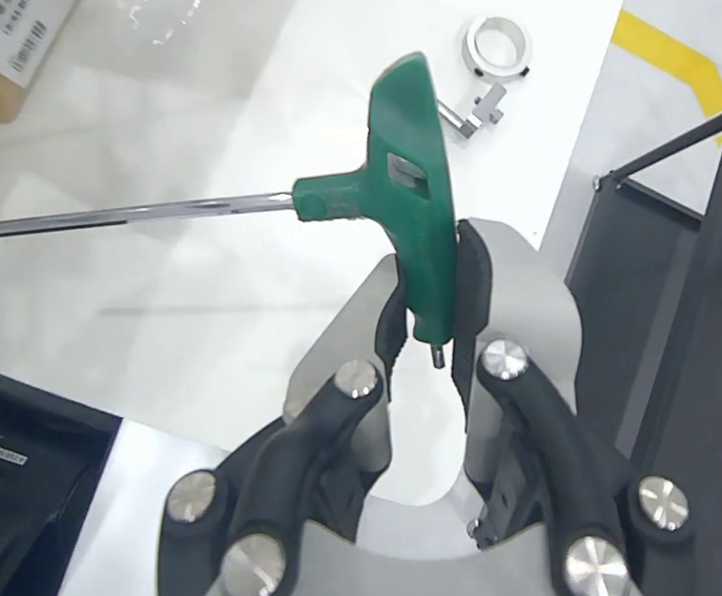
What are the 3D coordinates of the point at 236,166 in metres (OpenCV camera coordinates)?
(-0.081, -0.085, 0.301)

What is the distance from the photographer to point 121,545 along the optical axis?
18.53 inches

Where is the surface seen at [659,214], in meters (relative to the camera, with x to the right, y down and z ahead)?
(0.657, -0.184, 0.890)

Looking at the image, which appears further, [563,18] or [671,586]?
[563,18]

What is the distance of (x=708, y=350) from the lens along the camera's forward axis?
0.521m

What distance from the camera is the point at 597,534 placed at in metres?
0.059

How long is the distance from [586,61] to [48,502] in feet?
2.456

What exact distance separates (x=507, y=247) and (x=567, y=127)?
0.260 metres

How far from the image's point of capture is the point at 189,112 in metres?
0.298

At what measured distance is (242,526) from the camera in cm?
7.0

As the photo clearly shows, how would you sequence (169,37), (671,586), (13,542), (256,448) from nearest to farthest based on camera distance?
(671,586), (256,448), (169,37), (13,542)

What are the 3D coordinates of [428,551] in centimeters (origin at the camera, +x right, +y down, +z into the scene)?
(12.9, 49.7, 90.7)

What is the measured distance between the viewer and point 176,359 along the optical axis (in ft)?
1.003

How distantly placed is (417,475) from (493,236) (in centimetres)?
24.9

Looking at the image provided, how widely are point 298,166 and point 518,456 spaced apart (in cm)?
26.2

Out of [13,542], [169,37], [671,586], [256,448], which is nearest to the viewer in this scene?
[671,586]

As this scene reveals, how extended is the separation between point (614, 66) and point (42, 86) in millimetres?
1100

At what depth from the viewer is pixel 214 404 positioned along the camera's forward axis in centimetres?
30.8

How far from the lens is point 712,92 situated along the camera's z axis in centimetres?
91.5

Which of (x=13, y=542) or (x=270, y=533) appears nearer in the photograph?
(x=270, y=533)

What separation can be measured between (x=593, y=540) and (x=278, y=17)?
0.337 metres

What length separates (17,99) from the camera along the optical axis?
287 mm

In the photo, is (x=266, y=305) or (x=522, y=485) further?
(x=266, y=305)
